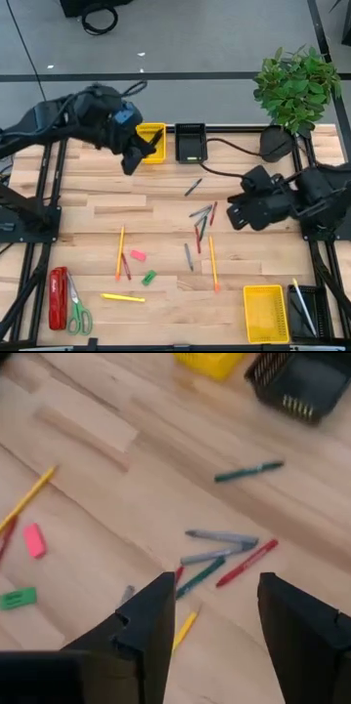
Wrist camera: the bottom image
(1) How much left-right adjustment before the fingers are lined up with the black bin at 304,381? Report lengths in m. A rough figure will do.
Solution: right: 0.14 meters
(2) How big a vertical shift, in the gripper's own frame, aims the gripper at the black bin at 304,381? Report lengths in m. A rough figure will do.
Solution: up: 0.09 meters
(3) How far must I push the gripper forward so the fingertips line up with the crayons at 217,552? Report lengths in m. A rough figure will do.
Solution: 0.25 meters
